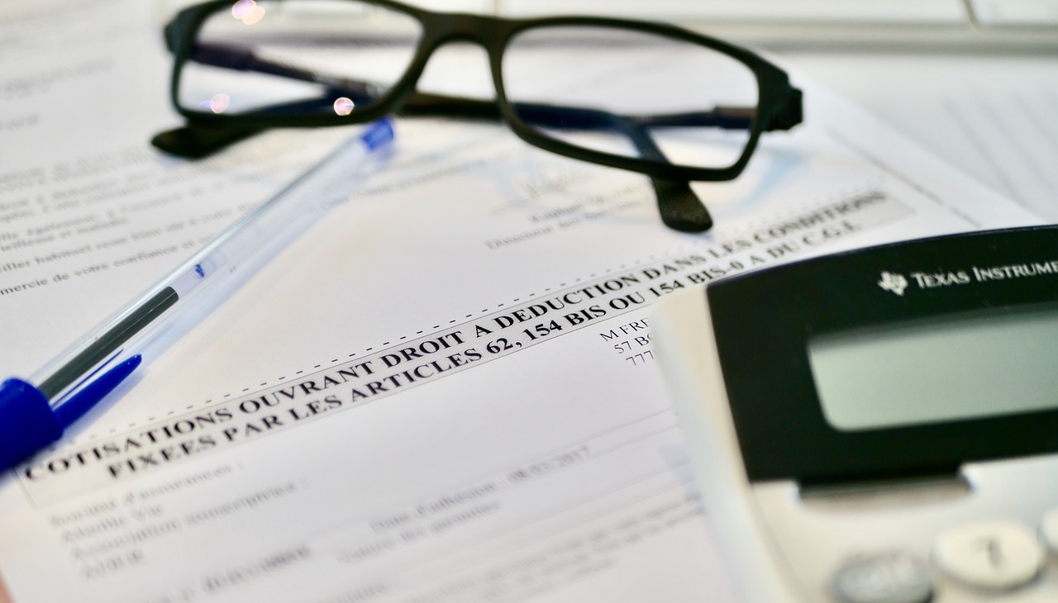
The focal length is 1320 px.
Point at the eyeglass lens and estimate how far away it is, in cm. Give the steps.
Location: (631, 93)
Edge pixels: (502, 68), (750, 116)
Apparent span = √((750 - 502)² + (116 - 68)²) = 253 px
Physical span ≈ 5.4 cm
Distance = focal length · physical span / apparent span = 1320 · 5.4 / 253 = 28.2 cm
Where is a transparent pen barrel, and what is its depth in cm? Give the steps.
Location: (217, 267)
Edge pixels: (45, 394), (392, 134)
Apparent span = √((392 - 45)² + (394 - 134)²) = 434 px
Physical span ≈ 7.4 cm
Distance = focal length · physical span / apparent span = 1320 · 7.4 / 434 = 22.5 cm
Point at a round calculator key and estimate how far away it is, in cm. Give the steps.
Location: (990, 554)
Edge pixels: (933, 553), (1046, 557)
Apparent span = √((1046 - 933)² + (557 - 553)²) = 113 px
Physical span ≈ 1.5 cm
Distance = focal length · physical span / apparent span = 1320 · 1.5 / 113 = 17.5 cm
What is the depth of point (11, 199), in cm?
24.8
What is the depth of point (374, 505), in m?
0.19
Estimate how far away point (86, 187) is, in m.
0.25
